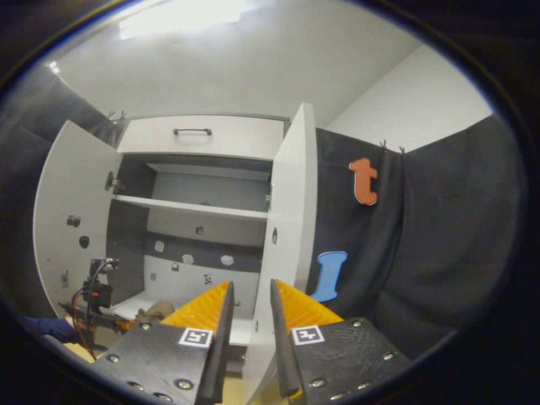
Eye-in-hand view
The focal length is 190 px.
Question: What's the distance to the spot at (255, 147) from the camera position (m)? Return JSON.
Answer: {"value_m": 0.438}

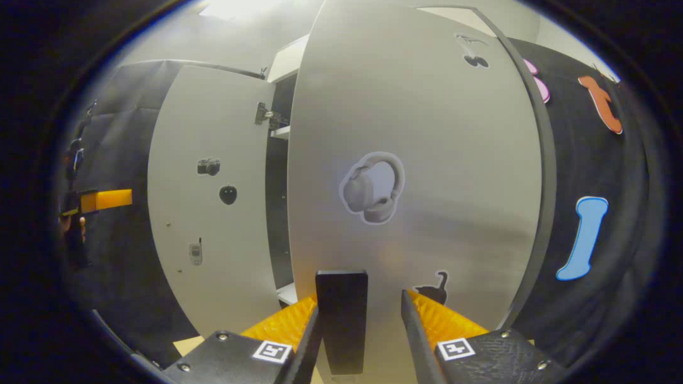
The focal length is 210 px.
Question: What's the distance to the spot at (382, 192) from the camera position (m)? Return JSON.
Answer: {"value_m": 0.142}

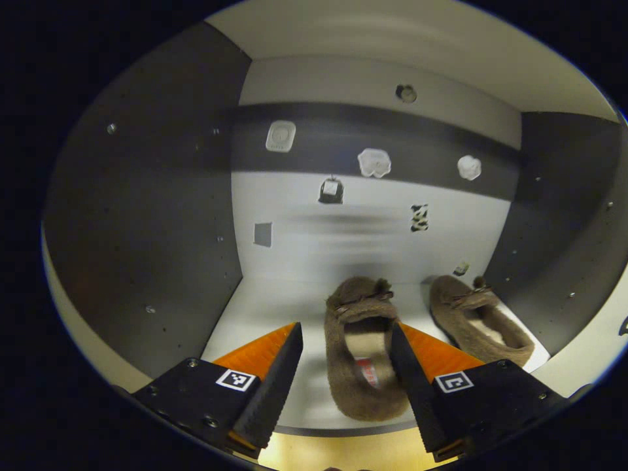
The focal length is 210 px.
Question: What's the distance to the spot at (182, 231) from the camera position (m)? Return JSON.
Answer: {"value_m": 0.185}

